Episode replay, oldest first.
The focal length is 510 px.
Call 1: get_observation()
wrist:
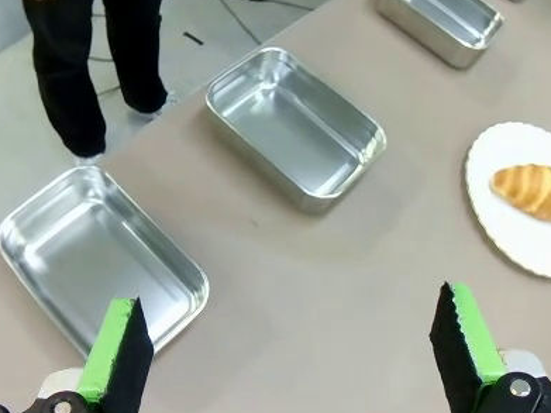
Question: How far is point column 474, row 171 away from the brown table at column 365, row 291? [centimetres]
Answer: 21.6

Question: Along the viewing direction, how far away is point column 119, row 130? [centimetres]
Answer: 158.6

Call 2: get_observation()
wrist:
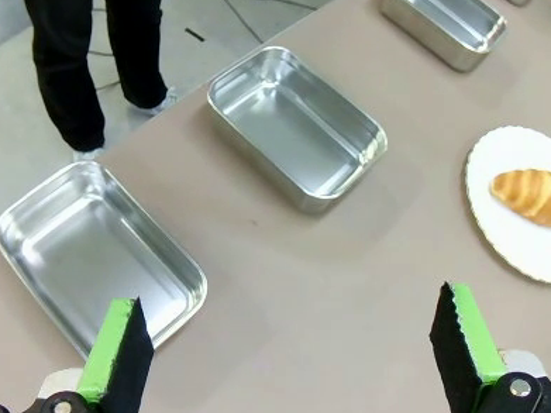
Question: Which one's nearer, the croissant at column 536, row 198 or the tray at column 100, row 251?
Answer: tray

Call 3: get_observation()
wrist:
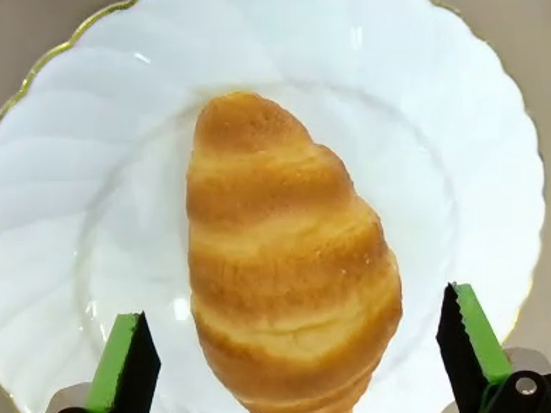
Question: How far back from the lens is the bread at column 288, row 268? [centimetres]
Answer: 14.1

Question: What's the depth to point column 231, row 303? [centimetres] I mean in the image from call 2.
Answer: 49.1

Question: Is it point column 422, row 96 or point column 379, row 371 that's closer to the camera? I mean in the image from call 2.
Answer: point column 379, row 371

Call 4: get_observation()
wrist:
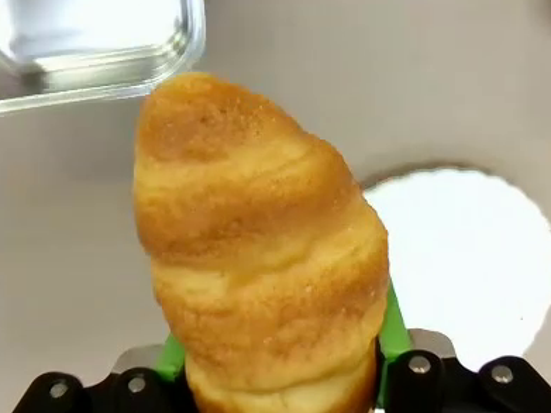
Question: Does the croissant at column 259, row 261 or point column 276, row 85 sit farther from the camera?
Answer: point column 276, row 85

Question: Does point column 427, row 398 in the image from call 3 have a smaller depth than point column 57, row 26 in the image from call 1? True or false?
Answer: True.

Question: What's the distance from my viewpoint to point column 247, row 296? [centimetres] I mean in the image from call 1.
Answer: 49.9

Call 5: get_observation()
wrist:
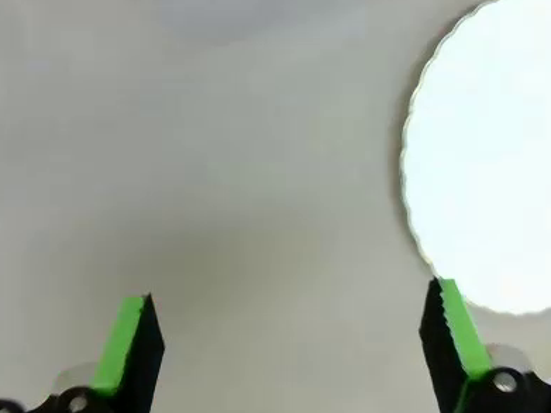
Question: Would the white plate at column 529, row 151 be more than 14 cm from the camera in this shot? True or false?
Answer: True.

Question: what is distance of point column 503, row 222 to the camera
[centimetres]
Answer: 32.4

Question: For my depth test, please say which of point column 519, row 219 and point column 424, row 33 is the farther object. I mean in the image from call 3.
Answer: point column 519, row 219

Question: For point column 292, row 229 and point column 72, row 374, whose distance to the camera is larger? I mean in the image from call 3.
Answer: point column 72, row 374

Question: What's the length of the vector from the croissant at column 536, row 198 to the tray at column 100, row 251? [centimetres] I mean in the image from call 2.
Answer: 50.3

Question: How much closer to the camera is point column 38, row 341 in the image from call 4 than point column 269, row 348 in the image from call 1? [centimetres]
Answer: 15.7

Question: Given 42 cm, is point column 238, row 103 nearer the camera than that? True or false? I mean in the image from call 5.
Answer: True.

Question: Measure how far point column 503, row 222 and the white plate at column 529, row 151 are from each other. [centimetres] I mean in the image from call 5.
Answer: 5.1

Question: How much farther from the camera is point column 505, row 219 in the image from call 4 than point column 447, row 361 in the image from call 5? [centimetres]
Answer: 20.8

